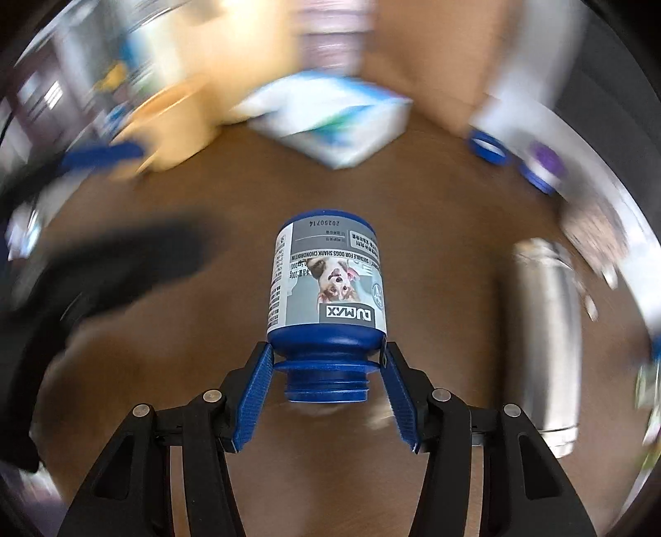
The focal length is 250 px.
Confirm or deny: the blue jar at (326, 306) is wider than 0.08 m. no
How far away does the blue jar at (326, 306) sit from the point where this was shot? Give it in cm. 10.4 cm
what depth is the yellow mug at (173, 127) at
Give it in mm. 202 mm
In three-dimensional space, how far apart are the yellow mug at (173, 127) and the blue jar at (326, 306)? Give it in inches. 10.4 in
